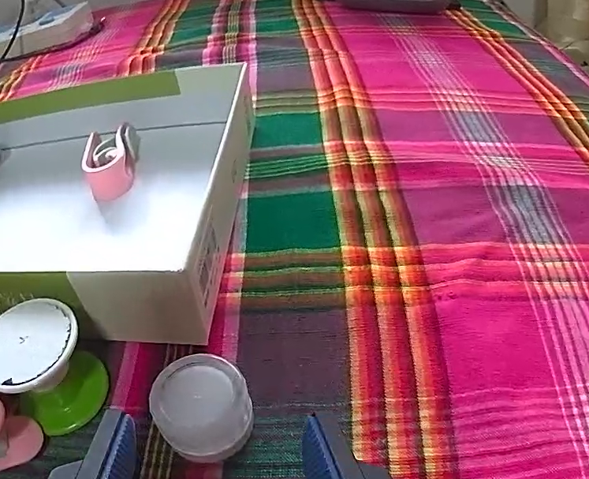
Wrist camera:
Seen from the camera, which is farther off, pixel (292, 123) or pixel (180, 352)?
=> Probably pixel (292, 123).
What's the distance from my viewpoint to pixel (474, 171), in cm?
=> About 21.6 cm from the camera.
What distance is pixel (501, 210) from the camera at, in cm?
=> It's about 19.7 cm away.
Say whether pixel (9, 360) is located less than 20 cm from the camera that shot this. (yes/no)
=> Yes.
From the camera's point of view, which is nearer: pixel (370, 95) or pixel (72, 335)?
=> Pixel (72, 335), it seems.
Straight-line distance, pixel (180, 352) to pixel (292, 123), in cm?
=> The distance is about 15.0 cm.
